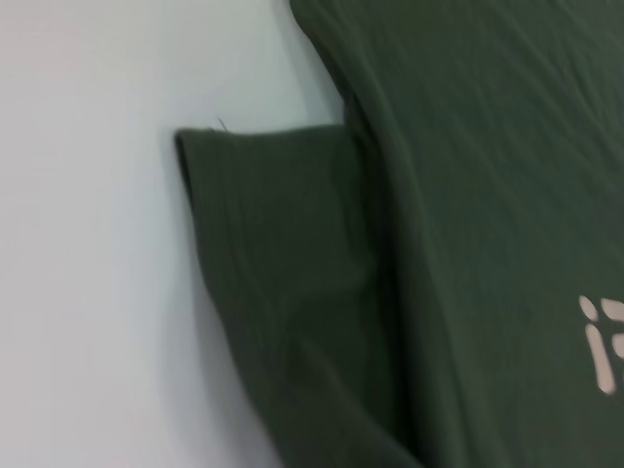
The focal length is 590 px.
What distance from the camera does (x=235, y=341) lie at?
19.8 centimetres

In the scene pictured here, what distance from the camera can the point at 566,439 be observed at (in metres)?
0.272

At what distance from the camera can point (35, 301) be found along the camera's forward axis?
16.9 centimetres

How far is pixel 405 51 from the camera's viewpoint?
32.6cm

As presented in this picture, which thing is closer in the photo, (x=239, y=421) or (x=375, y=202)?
(x=239, y=421)

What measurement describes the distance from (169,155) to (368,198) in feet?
0.295

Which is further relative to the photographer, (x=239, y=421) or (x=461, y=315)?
(x=461, y=315)

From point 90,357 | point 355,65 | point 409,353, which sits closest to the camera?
point 90,357

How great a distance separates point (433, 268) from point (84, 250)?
5.55 inches

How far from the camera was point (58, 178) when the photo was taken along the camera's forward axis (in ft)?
0.612

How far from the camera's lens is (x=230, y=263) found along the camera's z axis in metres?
0.208

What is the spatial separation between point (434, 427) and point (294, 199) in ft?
0.335

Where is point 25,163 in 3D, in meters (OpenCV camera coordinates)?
(-0.085, -0.023, 0.183)

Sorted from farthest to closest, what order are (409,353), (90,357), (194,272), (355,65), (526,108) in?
(526,108), (355,65), (409,353), (194,272), (90,357)

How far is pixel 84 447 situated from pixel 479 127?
265mm

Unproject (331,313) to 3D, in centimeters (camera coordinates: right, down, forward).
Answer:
(1.0, 2.9, 22.4)

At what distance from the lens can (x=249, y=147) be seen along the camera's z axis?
233 millimetres

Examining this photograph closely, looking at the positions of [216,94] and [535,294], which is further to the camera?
[535,294]

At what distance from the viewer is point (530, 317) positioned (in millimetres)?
293

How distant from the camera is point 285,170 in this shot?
9.44 inches

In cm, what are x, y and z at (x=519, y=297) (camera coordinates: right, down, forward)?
(10.5, 3.0, 29.4)

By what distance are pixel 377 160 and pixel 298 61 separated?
59mm

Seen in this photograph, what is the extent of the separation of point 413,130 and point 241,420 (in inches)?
6.85
